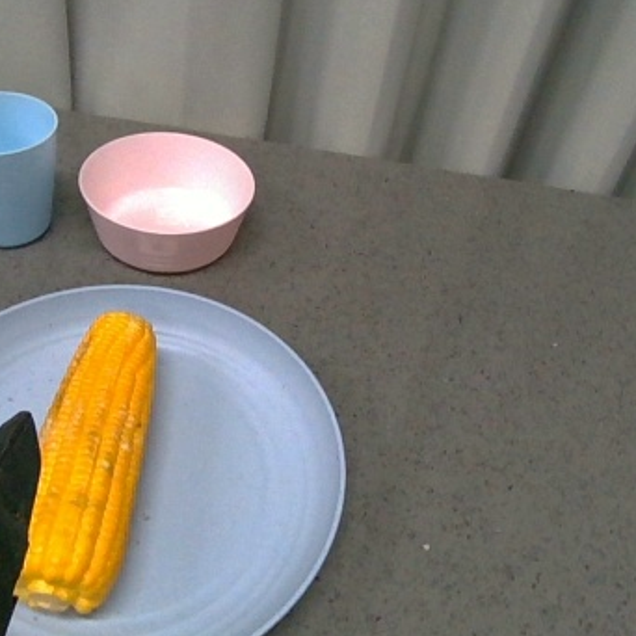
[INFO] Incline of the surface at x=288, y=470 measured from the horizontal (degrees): 23
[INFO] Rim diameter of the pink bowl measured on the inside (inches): 4
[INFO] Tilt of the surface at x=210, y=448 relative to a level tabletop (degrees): 2
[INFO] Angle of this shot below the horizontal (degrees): 43
